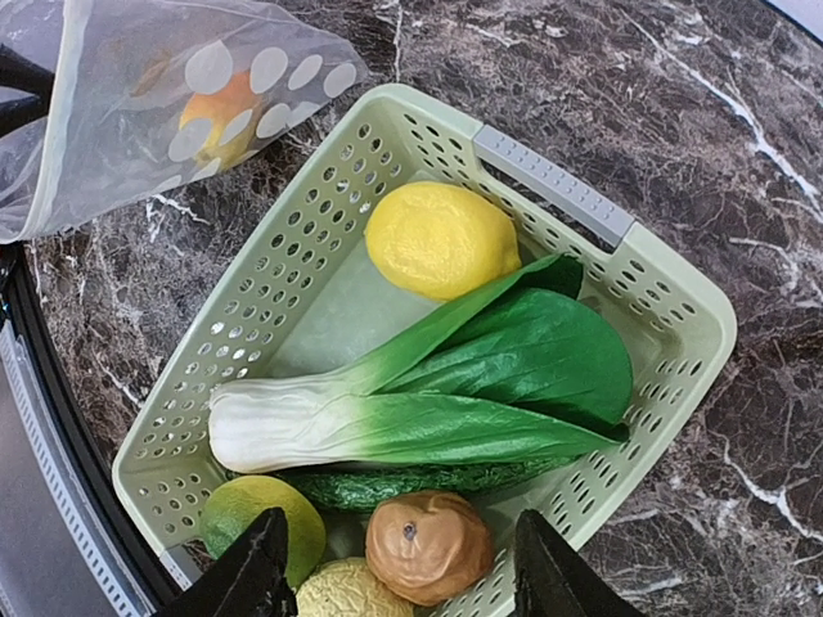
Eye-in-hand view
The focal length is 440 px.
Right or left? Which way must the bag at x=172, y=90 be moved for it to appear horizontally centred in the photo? right
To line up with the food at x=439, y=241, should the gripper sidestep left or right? right
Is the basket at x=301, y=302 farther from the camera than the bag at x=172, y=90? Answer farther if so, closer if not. farther
